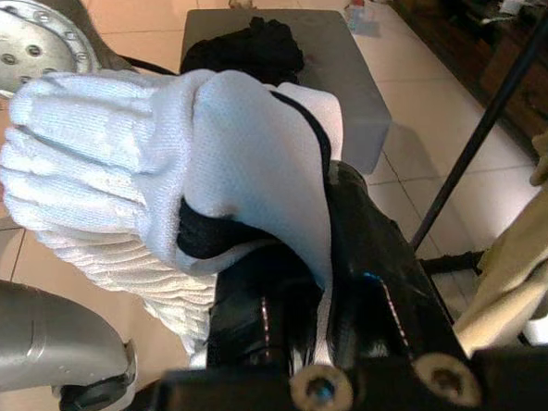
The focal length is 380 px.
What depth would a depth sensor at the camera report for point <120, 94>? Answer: 84 mm.
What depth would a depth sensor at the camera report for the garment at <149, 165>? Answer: 71 mm.
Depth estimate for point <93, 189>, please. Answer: 85 mm.
